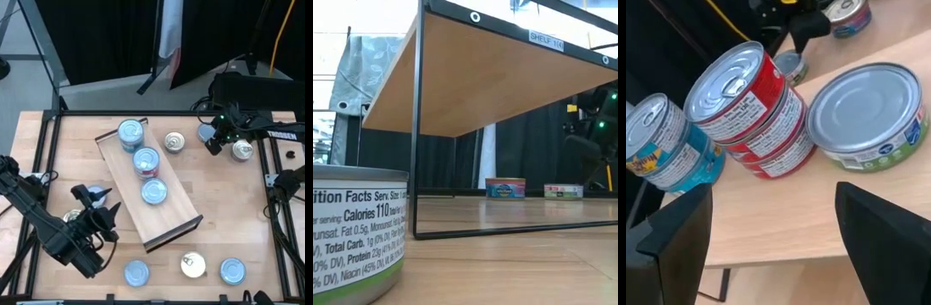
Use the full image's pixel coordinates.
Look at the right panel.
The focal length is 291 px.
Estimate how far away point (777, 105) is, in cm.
22.6
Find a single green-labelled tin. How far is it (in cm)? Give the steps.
Location: (867, 117)
Endpoints: (809, 131), (922, 106)
Size in pixels = √((922 - 809)² + (131 - 106)²) = 116 px
Physical size ≈ 8.0 cm
Distance from the camera = focal length · physical size / size in pixels = 291 · 8.0 / 116 = 20.1 cm
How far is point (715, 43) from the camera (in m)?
2.001
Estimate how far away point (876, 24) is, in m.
0.549
